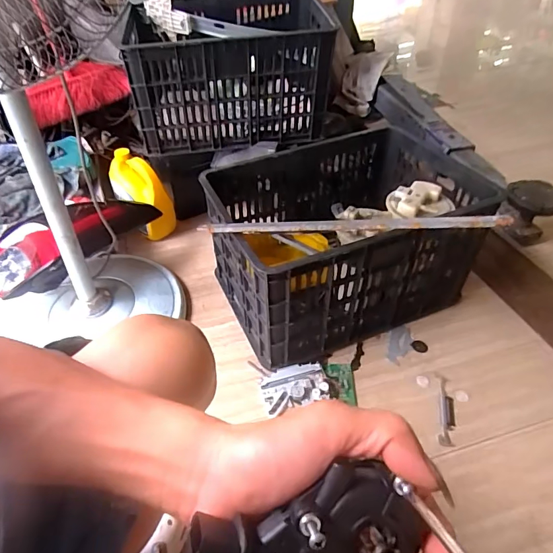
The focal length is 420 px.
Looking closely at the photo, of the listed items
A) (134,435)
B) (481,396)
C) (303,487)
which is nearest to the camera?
(303,487)

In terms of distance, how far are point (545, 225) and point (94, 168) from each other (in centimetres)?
119.9

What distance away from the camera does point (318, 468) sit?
8.28 inches

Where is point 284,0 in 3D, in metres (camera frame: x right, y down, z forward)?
(0.015, -0.772, 1.115)

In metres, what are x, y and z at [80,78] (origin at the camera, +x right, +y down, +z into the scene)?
(-0.574, -0.580, 1.118)

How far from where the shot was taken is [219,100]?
0.96m

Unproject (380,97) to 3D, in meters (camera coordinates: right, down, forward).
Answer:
(0.400, -0.726, 1.670)

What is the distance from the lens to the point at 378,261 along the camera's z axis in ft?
2.42

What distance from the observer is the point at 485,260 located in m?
1.04

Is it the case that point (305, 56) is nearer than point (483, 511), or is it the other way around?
point (483, 511)

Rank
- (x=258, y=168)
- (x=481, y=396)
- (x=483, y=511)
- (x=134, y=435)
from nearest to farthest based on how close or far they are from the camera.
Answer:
(x=134, y=435), (x=483, y=511), (x=481, y=396), (x=258, y=168)

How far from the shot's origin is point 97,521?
334 millimetres

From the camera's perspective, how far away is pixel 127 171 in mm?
1028

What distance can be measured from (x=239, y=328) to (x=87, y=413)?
25.68 inches

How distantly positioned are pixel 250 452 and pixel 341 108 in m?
1.59

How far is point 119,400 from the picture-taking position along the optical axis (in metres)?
0.25

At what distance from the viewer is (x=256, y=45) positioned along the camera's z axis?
0.86m

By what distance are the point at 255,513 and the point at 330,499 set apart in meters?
0.04

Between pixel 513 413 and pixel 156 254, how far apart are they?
837mm

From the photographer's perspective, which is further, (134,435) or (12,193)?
(12,193)

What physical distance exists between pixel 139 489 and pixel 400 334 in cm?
74.0

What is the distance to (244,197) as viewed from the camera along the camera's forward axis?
97.1 cm

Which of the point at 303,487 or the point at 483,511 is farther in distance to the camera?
the point at 483,511
